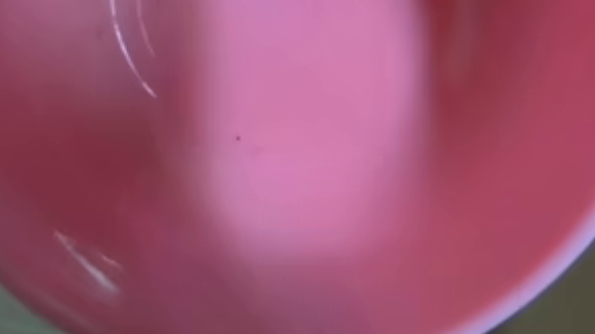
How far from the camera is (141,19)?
91mm

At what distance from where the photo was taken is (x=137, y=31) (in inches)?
3.58

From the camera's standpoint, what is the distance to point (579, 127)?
9.4 centimetres

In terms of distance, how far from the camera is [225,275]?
90mm

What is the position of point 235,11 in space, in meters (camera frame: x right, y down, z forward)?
(-0.009, -0.022, 0.090)

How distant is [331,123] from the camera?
0.314ft

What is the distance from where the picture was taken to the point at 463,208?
0.10 m

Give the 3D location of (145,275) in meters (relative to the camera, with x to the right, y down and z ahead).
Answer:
(-0.020, 0.014, 0.088)

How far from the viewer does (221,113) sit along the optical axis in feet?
0.31

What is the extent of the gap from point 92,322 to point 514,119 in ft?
0.21

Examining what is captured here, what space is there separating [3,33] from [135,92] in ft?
0.06

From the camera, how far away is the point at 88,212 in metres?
0.09

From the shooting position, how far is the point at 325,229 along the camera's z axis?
96mm

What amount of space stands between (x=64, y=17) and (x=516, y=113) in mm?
66

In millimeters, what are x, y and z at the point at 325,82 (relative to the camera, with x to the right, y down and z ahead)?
(4, -12, 94)

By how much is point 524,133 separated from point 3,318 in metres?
0.27
